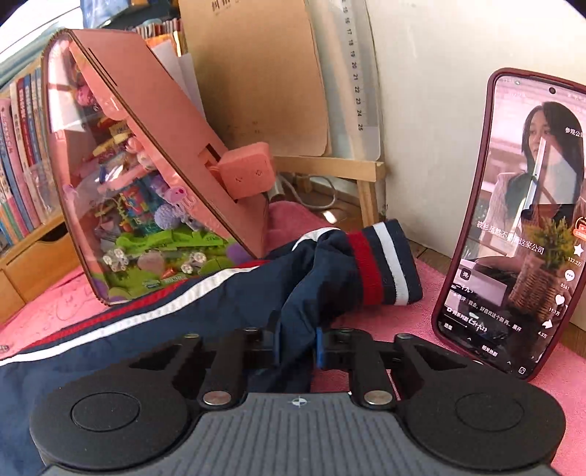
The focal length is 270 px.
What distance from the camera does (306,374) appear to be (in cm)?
12.0

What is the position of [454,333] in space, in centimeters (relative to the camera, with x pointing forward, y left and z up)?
(13.6, -8.9, -4.6)

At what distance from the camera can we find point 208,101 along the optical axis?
276mm

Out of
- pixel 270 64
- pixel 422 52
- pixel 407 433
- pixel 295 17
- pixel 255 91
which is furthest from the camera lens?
pixel 255 91

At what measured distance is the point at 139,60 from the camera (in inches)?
5.78

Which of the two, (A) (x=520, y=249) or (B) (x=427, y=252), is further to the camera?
(B) (x=427, y=252)

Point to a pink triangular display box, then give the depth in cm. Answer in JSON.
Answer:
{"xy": [143, 173], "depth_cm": 16.7}

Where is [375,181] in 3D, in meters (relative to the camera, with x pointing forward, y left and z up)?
(0.199, -0.058, 0.054)

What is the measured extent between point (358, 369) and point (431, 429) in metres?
0.029

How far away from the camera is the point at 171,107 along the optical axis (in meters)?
0.173

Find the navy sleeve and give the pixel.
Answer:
[205, 322]

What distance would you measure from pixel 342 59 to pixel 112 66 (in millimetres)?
165

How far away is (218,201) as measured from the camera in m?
0.181

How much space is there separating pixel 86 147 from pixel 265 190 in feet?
0.480

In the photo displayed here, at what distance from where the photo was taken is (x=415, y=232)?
0.212 metres

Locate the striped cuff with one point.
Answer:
(381, 267)

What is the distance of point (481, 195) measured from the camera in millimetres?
121

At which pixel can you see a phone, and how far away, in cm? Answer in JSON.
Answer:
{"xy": [520, 227], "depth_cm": 10.4}

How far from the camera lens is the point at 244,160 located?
0.186 metres

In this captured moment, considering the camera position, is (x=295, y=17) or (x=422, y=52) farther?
(x=295, y=17)

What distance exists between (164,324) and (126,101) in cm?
14.8
